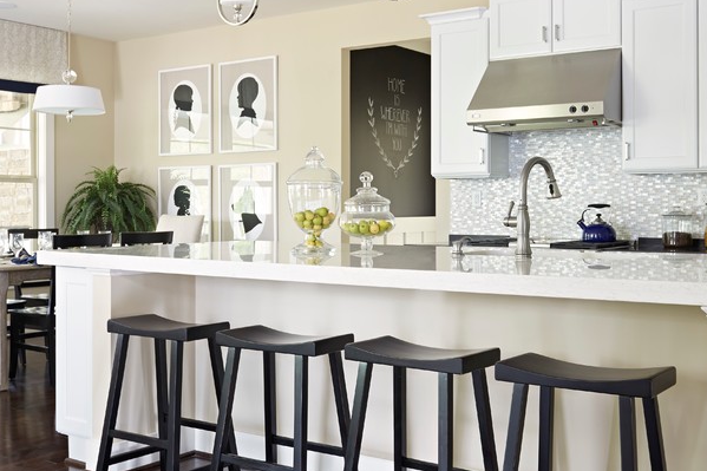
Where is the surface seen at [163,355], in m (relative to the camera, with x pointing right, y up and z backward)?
(-0.73, -0.46, -3.38)

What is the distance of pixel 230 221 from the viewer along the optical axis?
745 cm

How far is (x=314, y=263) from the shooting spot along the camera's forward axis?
2.94m

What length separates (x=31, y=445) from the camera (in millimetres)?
4112

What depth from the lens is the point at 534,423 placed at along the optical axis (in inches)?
115

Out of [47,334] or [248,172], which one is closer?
[47,334]

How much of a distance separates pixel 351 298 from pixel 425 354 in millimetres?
723

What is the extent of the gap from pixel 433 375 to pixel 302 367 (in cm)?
55

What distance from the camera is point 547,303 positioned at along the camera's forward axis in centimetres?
284

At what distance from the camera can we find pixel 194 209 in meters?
7.66

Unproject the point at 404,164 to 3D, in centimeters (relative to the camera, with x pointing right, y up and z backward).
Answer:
(49, 68, -826)

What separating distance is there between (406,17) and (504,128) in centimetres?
137

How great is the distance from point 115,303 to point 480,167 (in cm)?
279

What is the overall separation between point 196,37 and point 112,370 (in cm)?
472

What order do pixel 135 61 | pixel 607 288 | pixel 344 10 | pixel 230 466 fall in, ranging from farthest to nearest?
1. pixel 135 61
2. pixel 344 10
3. pixel 230 466
4. pixel 607 288

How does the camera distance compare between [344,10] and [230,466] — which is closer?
[230,466]

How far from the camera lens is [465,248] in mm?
3547

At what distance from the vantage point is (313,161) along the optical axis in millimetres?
3583

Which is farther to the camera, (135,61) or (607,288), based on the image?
(135,61)

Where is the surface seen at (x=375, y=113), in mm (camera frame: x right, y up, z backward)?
(209, 1127, -7964)

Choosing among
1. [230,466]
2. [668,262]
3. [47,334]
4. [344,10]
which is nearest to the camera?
[668,262]

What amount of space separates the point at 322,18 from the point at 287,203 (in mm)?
1516

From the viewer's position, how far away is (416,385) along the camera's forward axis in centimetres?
316
